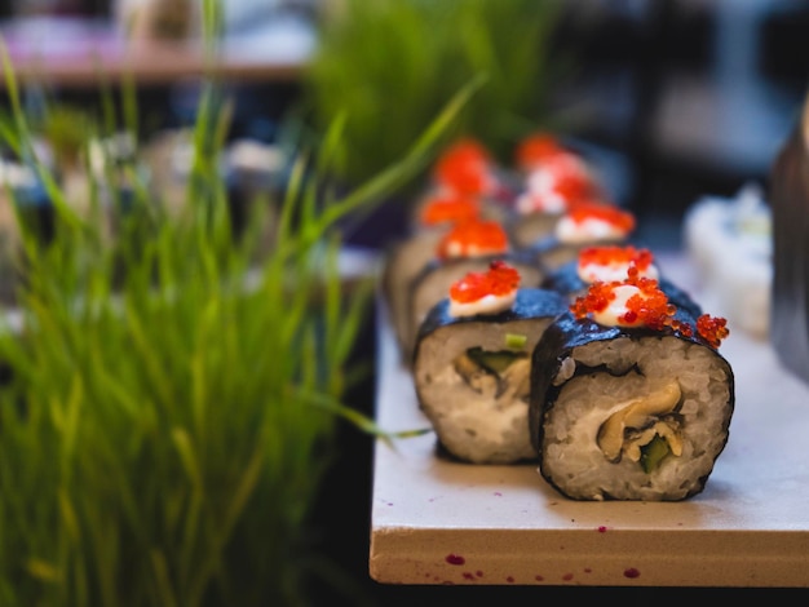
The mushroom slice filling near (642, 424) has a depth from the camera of 0.376 meters.
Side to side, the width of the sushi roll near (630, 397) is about 0.044 meters.
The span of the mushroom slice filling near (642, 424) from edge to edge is 0.016 meters.
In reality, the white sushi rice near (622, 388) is 0.038 meters wide.
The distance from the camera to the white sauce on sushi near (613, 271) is 0.417 meters.
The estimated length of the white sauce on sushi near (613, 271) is 0.019 meters.
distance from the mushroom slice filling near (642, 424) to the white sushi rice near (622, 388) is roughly 0.010 meters
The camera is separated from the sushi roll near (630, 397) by 0.374 meters.
